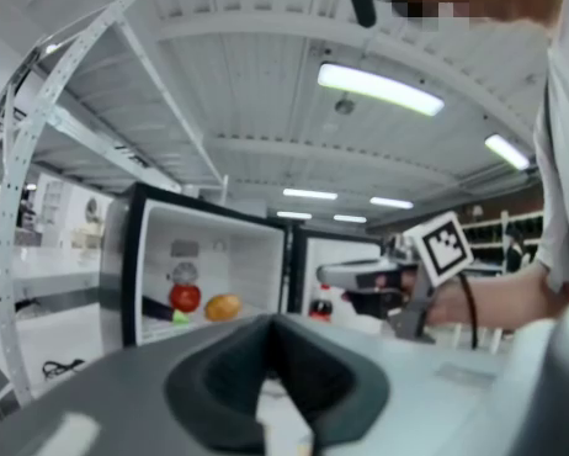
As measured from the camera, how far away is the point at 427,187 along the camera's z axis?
3844 millimetres

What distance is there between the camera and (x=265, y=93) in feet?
5.97

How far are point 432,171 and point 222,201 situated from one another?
396.0 centimetres

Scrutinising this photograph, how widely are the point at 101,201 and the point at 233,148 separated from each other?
2896 millimetres

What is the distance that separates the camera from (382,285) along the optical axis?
19.7 cm

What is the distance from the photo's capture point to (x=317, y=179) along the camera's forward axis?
13.489 feet

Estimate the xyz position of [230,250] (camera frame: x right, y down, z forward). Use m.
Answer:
(-0.186, 0.080, 0.625)

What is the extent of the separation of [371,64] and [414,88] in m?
0.48

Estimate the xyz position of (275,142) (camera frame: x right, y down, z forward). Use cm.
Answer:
(-13.5, -137.8, 280.8)

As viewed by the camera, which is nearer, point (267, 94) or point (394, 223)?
point (267, 94)

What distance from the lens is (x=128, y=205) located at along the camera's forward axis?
0.697 feet

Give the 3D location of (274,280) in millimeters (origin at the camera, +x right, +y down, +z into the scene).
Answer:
(-29, 152, 525)

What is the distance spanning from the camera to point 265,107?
2.07 m

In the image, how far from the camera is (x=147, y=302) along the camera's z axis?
0.33 metres

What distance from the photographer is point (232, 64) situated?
4.643ft

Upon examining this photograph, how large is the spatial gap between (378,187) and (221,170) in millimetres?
3697

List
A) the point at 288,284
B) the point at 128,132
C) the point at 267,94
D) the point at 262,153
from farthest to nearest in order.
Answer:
the point at 262,153
the point at 267,94
the point at 128,132
the point at 288,284

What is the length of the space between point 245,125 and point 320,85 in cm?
122.4

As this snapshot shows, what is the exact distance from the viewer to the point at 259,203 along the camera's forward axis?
18.033 feet

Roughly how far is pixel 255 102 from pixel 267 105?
0.509ft

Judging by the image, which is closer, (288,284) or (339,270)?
(339,270)

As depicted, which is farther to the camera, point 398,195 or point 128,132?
point 398,195

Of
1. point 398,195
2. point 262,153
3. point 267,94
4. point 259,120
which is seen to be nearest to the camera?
point 267,94
